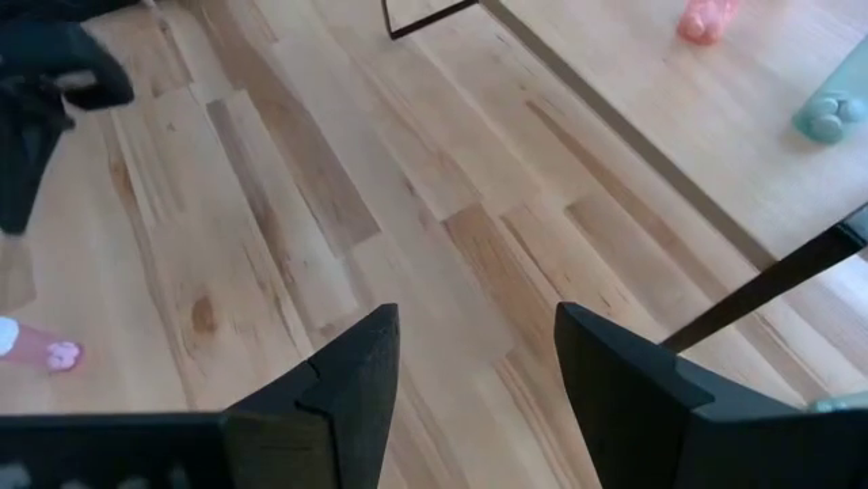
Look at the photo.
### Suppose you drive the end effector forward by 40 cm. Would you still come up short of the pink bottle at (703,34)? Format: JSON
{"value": false}

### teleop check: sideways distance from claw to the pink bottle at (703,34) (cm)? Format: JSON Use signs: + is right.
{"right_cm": 12.7}

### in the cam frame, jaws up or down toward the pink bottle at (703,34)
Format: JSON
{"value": "up"}

